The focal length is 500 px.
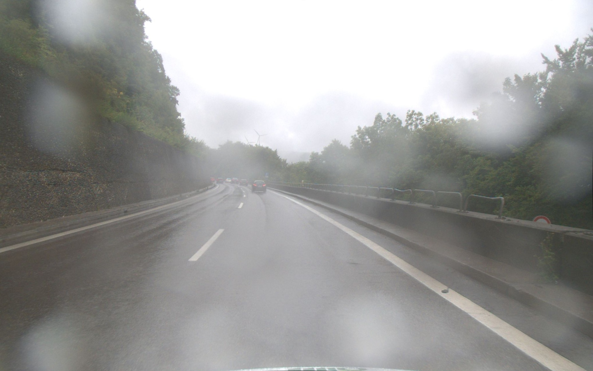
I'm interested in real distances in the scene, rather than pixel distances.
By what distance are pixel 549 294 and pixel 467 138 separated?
3167 centimetres

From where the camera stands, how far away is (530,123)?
29.4 metres

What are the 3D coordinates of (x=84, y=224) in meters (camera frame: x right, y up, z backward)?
(-7.03, -1.30, -16.20)

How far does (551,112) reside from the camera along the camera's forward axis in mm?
31768

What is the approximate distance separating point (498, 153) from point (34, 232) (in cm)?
2862

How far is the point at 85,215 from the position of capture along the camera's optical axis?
18021mm

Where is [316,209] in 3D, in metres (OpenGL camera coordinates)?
(0.78, -1.38, -26.40)

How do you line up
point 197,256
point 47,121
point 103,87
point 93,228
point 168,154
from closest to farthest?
point 197,256 → point 93,228 → point 47,121 → point 168,154 → point 103,87

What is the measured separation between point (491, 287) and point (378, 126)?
2150 inches

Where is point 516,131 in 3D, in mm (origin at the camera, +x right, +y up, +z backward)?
(14480, 3254, -33621)

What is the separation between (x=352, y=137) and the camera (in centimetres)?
6449

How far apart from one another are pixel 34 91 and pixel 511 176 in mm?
24880

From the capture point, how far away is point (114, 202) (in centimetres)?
2244

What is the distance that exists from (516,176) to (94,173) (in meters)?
22.1

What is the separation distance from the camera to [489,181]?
30.3 m

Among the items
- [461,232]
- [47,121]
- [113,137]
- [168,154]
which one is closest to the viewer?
[461,232]

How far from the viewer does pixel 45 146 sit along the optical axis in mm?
16705

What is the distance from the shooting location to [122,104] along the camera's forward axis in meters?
48.5

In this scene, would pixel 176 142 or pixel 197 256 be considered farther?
pixel 176 142

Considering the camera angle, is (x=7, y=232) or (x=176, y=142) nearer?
(x=7, y=232)

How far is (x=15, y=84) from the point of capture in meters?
15.9

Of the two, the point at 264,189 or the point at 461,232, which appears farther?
the point at 264,189

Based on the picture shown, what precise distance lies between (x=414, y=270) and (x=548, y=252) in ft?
8.03
